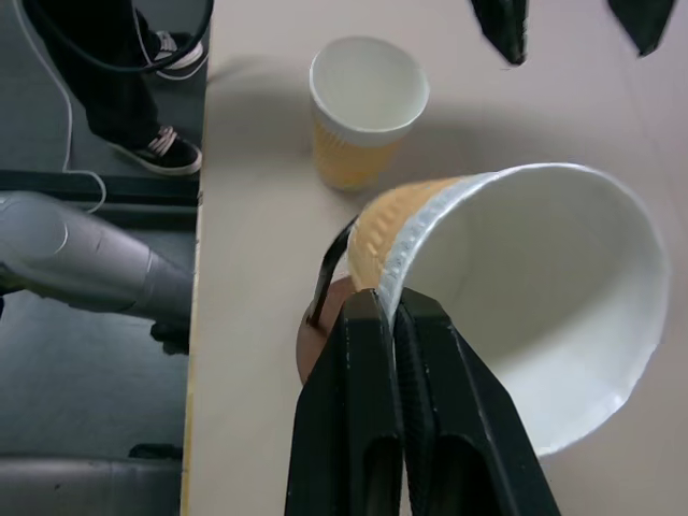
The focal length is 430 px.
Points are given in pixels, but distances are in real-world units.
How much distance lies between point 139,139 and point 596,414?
1.150m

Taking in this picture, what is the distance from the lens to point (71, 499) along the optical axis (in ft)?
1.258

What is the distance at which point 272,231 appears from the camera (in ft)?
1.018

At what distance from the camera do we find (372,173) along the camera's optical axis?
30.5 cm

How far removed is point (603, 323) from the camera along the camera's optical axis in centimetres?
10.8

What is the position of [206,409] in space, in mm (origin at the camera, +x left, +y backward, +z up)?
(82, -265, -94)

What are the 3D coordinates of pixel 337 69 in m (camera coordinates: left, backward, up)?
(0.001, -0.277, 0.124)

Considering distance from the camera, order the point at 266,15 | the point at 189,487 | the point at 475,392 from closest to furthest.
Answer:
the point at 475,392 < the point at 189,487 < the point at 266,15

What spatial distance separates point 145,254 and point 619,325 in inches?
19.30

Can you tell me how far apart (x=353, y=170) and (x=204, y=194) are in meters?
0.111

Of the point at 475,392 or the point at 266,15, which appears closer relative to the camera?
the point at 475,392

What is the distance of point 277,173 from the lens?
32.7 cm

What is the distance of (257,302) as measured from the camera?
291mm

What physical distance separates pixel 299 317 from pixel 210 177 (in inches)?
4.94

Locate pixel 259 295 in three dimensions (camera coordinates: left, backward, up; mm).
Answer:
(54, -293, -25)

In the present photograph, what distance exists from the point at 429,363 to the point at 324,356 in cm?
1.8

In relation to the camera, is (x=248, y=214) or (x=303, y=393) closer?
(x=303, y=393)

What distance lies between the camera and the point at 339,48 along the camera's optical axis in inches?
10.47

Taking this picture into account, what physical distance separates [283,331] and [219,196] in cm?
11.1

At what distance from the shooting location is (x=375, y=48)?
27.2 centimetres

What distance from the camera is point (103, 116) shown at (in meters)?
0.959

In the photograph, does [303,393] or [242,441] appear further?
[242,441]

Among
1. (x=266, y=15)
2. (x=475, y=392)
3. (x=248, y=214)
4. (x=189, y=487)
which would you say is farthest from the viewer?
(x=266, y=15)
